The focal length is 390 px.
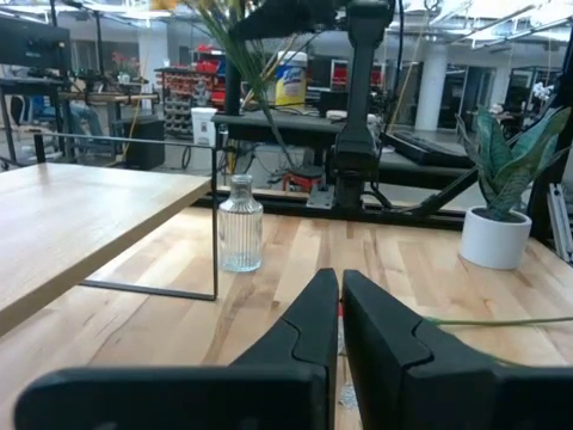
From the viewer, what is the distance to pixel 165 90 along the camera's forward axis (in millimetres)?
4038

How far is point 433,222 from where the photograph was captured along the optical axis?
780mm

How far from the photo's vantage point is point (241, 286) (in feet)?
1.705

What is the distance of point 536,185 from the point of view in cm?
70.6

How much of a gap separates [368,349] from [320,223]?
2.265 ft

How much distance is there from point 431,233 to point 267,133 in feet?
1.894

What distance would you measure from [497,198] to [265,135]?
0.689m

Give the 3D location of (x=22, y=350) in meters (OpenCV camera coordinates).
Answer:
(-0.260, 0.133, 0.388)

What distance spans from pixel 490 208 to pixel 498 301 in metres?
0.186

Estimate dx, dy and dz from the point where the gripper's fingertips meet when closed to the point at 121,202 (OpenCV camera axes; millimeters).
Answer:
(-155, -31, 225)

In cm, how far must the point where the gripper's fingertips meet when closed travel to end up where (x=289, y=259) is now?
49.6

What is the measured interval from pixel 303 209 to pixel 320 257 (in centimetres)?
20.4

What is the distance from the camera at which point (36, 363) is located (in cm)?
36.9

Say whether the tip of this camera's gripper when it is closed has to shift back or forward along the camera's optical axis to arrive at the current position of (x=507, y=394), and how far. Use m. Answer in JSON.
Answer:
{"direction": "back", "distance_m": 0.075}

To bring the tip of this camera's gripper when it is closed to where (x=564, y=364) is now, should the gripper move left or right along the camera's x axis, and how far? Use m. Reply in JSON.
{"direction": "right", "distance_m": 0.281}

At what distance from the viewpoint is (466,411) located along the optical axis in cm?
4.0

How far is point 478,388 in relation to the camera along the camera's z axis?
0.123 ft

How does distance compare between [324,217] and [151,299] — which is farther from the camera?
[324,217]

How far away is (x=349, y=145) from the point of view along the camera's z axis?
0.741 metres

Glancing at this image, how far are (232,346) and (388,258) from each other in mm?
325

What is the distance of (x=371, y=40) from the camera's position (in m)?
0.688

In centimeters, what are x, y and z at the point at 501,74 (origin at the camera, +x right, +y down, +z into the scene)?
(196.2, -127.7, 341.1)

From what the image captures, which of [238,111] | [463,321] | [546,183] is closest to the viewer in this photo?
[463,321]

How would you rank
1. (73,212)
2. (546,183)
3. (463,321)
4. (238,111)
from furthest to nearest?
(238,111), (546,183), (463,321), (73,212)

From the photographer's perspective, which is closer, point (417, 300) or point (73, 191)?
point (73, 191)

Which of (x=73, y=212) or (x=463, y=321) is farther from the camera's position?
(x=463, y=321)

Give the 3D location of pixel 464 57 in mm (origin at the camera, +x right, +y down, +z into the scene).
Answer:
(1609, -1414, 3397)
